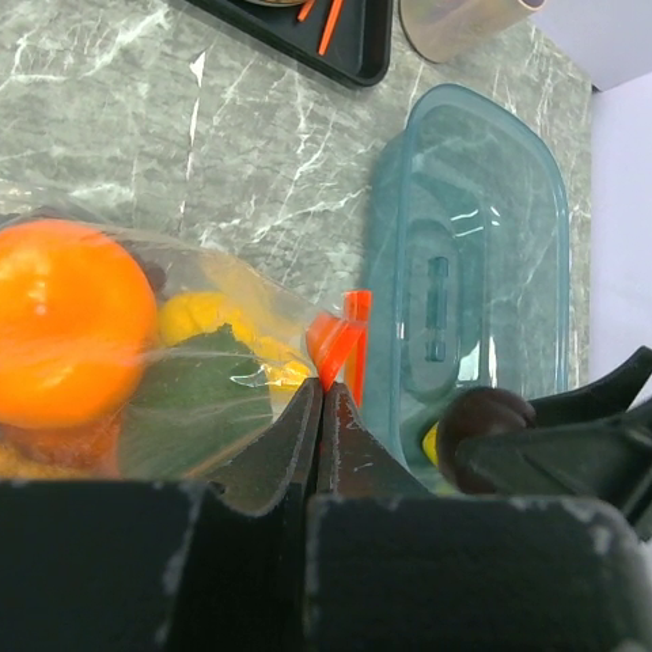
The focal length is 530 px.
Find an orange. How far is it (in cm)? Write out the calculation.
Pixel: (45, 313)
Opposite edges: (27, 223), (67, 426)
Size in pixels = √((67 - 27)² + (426 - 223)²) = 207 px
Real size ≈ 8.5 cm
Depth = focal length × real size / size in pixels = 530 × 8.5 / 207 = 21.8 cm
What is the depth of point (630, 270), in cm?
76.2
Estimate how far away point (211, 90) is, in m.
0.389
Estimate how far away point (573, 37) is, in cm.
72.1
